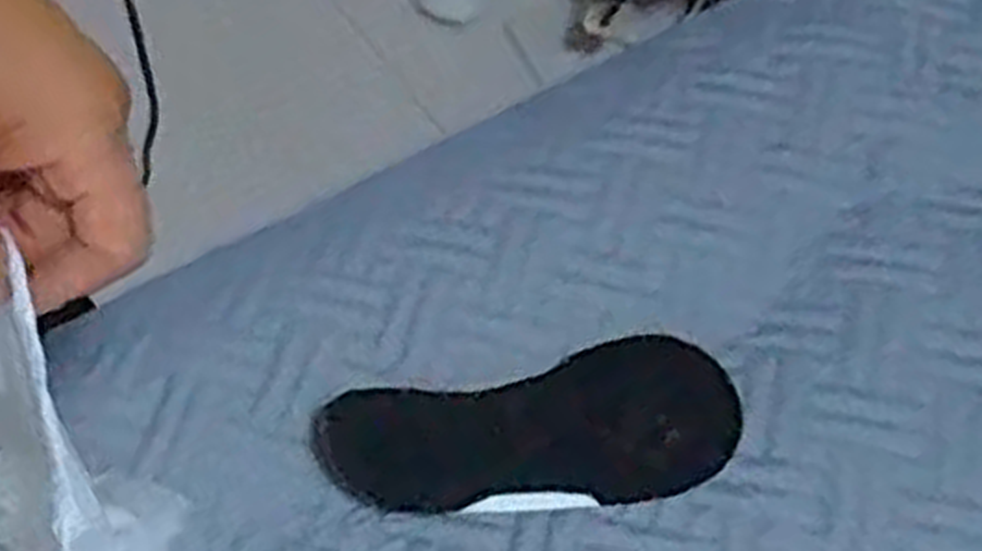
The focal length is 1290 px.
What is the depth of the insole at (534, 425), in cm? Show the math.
Edges: (329, 482), (741, 401)
Physical size ≈ 19.5 cm
Size in the image = √((741 − 329)² + (482 − 401)²) = 420 px
Distance from the camera = focal length × physical size / size in the image = 1290 × 19.5 / 420 = 59.9 cm
